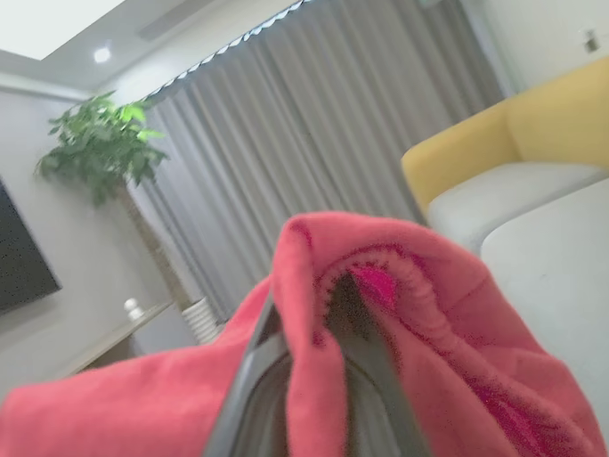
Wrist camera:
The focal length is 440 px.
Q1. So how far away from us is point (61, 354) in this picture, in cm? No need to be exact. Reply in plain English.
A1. The depth of point (61, 354) is 231 centimeters.

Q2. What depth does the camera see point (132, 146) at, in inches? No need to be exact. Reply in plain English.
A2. Point (132, 146) lies at roughly 119 inches from the camera.

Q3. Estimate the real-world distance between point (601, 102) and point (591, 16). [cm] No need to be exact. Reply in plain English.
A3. The distance separating point (601, 102) and point (591, 16) is roughly 65 centimeters.

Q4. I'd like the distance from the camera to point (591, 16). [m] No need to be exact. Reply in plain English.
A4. Point (591, 16) appears at a camera distance of 1.83 meters.

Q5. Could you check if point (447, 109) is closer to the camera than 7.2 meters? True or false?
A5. true

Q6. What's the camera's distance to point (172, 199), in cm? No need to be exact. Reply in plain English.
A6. From the viewpoint of this photo, point (172, 199) is 386 centimeters away.

